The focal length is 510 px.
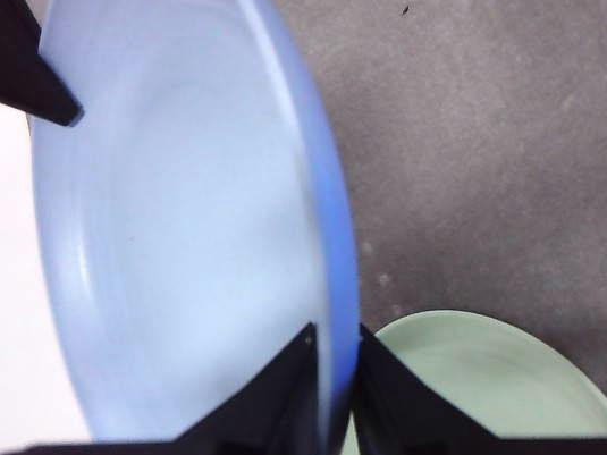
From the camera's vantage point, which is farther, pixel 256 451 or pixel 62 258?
pixel 62 258

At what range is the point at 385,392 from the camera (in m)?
0.093

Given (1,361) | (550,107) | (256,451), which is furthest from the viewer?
(1,361)

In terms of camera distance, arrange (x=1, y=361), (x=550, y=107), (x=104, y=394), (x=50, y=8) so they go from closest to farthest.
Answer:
(x=50, y=8) < (x=104, y=394) < (x=550, y=107) < (x=1, y=361)

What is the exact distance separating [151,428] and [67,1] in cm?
16.2

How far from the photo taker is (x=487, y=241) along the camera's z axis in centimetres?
29.8

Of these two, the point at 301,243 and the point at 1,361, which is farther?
the point at 1,361

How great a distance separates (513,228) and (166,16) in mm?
213

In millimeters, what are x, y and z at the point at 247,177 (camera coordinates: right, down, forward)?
(-17, -15, 157)

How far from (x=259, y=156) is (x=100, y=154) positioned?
95 millimetres

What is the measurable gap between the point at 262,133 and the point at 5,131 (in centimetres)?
82.5

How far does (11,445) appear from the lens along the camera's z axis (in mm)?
674

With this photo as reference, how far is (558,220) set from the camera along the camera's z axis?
26.8cm

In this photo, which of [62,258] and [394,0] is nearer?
[62,258]

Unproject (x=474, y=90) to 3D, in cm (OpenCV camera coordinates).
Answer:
(10.0, -8.1, 29.9)

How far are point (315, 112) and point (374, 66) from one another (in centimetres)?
25.7

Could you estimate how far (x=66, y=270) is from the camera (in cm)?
24.4

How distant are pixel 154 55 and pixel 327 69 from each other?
228 mm

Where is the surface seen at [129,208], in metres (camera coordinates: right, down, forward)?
(-0.070, -0.008, 0.213)

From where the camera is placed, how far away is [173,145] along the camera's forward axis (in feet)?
0.597

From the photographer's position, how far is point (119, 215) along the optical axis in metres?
0.218

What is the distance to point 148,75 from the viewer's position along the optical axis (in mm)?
179

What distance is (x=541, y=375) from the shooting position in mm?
267
